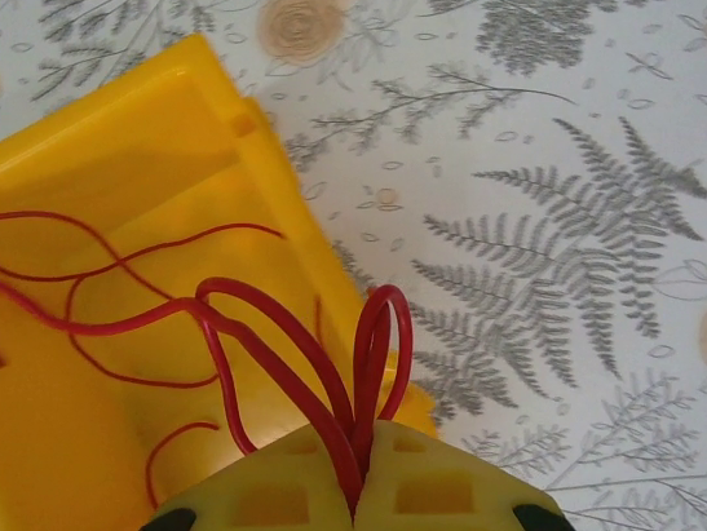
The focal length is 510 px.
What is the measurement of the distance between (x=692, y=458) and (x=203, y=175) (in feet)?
0.757

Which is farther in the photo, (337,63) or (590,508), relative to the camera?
(337,63)

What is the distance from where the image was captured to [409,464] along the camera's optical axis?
0.245 ft

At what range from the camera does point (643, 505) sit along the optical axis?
20.0 centimetres

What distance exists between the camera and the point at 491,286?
214mm

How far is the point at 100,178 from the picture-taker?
176 millimetres

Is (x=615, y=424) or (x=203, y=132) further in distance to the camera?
(x=615, y=424)

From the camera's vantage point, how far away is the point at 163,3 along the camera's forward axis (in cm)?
23.9

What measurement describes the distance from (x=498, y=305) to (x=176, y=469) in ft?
0.490

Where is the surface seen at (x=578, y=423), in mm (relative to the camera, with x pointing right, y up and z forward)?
(91, -64, 205)

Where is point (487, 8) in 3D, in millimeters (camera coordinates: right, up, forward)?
(62, 118, 229)

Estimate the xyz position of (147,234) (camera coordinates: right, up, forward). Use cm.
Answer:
(-9.1, 1.4, 22.2)

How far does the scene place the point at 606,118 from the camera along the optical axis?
219mm

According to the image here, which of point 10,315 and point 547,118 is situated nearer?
point 10,315

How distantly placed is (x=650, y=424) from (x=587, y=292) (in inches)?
2.26

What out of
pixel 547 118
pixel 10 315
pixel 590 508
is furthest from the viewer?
pixel 547 118

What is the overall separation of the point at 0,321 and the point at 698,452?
26.4cm

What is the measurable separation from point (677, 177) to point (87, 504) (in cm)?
25.9

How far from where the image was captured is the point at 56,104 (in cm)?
23.6

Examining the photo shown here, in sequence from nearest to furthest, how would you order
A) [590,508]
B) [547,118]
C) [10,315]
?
[10,315]
[590,508]
[547,118]

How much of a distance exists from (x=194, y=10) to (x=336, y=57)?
74 millimetres

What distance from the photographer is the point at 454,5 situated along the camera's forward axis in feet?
0.754

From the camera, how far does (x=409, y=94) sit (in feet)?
0.741
